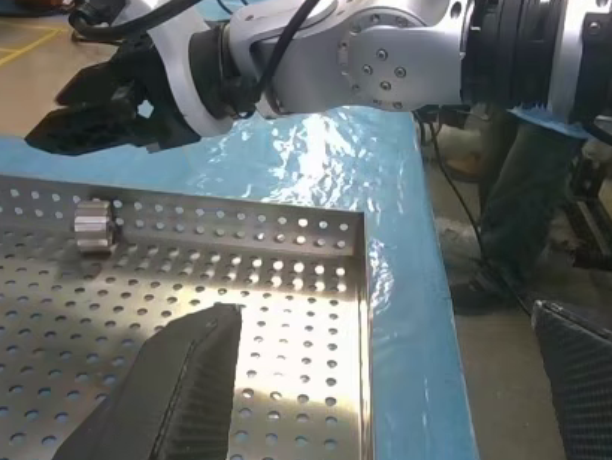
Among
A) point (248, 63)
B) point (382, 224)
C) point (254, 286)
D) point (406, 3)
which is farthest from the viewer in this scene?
point (382, 224)

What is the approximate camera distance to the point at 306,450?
10.89 inches

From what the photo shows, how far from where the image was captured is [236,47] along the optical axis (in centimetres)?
31.2

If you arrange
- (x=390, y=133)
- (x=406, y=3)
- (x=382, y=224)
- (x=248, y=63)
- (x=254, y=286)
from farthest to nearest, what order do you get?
(x=390, y=133) → (x=382, y=224) → (x=254, y=286) → (x=248, y=63) → (x=406, y=3)

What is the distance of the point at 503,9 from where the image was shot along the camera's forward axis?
0.863 ft

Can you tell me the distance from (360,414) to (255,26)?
20.8 cm

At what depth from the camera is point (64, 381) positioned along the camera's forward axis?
12.00 inches

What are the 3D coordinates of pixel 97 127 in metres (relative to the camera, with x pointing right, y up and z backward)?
(-0.118, 0.058, -0.341)

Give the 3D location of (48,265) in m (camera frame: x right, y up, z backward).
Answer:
(-0.171, -0.024, -0.393)

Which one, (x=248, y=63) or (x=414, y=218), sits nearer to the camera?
(x=248, y=63)

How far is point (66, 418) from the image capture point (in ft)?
0.936

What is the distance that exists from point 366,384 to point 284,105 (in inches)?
6.25

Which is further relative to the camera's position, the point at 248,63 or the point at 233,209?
the point at 233,209

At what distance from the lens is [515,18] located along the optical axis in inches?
10.25

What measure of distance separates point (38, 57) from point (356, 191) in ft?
1.704

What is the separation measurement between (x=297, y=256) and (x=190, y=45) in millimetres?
166

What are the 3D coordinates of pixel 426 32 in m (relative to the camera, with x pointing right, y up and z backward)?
(0.054, 0.089, -0.268)

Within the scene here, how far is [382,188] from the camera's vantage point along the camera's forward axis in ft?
1.793

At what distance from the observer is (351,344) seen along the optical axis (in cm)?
34.8

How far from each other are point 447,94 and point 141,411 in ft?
0.812

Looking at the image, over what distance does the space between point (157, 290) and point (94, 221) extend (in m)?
0.070

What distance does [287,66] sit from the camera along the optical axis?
1.014ft

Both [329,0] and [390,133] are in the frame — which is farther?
[390,133]
